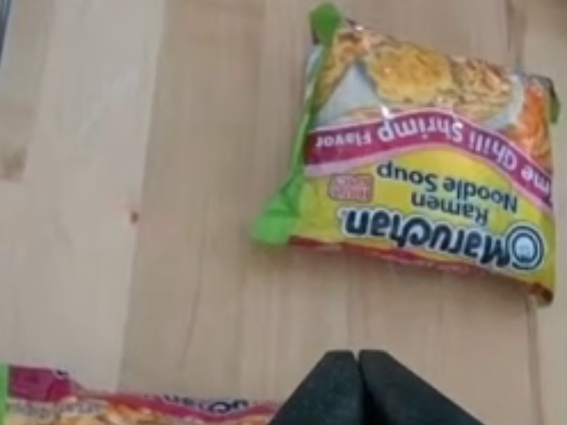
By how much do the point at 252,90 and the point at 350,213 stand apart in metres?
0.08

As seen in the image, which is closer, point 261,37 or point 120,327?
point 120,327

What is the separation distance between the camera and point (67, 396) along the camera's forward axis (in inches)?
9.60

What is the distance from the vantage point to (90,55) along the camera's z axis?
32.3 centimetres

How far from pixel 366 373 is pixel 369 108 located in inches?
9.25

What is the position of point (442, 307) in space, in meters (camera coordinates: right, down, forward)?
(0.073, 0.044, 0.337)

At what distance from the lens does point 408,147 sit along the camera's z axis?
12.45 inches

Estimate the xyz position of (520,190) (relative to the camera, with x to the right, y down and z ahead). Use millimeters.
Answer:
(106, -9, 330)

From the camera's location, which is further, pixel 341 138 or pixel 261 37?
pixel 261 37

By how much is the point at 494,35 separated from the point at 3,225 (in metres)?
0.28

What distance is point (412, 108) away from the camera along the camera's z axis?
0.32 m

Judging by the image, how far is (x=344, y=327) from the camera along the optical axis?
12.45 inches

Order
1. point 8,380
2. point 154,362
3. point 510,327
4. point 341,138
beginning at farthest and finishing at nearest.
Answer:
point 510,327 → point 341,138 → point 154,362 → point 8,380

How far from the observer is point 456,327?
33.5cm

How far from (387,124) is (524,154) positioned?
0.07 meters

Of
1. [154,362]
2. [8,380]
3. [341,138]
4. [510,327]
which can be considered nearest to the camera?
[8,380]

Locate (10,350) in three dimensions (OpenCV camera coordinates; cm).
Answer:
(-9.9, 5.1, 26.8)

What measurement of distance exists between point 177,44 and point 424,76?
11.1cm

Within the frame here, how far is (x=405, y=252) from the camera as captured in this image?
1.019 ft

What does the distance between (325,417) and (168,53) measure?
279 mm

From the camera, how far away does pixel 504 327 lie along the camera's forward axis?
34.4 cm

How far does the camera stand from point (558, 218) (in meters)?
0.38

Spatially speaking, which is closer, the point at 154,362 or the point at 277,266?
the point at 154,362
